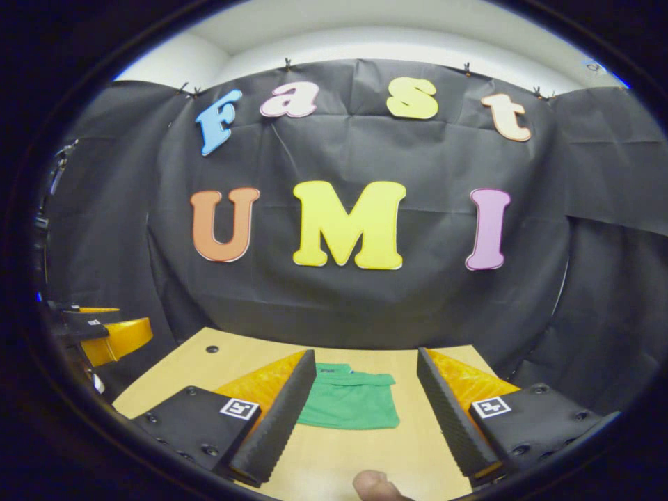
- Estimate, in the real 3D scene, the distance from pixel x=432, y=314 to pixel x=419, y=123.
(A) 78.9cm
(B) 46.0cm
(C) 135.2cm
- A
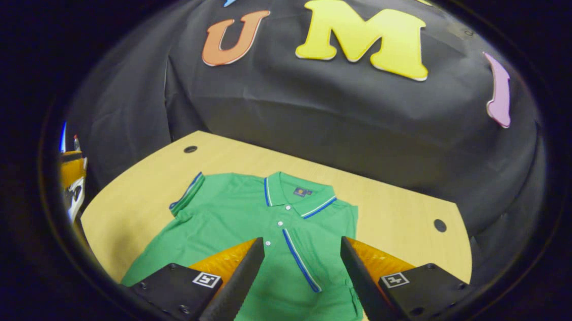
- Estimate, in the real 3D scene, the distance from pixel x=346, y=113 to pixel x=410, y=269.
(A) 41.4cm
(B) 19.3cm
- A
